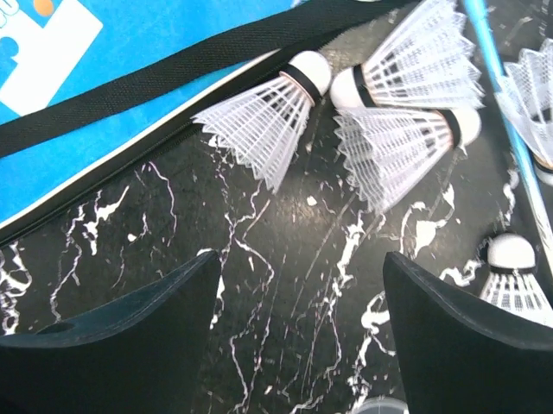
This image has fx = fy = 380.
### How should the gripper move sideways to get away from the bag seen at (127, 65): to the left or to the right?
right

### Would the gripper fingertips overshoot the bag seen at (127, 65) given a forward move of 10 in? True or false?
True.

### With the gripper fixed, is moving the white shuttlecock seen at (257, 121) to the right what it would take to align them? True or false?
True.

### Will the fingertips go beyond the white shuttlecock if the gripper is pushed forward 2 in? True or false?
False.

